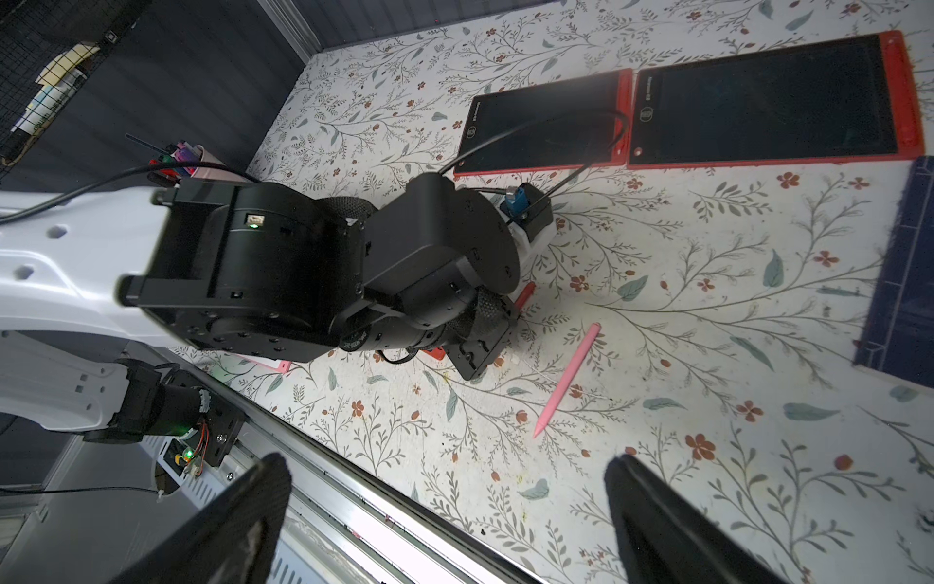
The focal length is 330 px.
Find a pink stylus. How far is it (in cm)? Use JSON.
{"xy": [582, 351], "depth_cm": 32.1}
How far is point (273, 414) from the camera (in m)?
0.44
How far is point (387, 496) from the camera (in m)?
0.34
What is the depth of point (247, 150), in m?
0.76
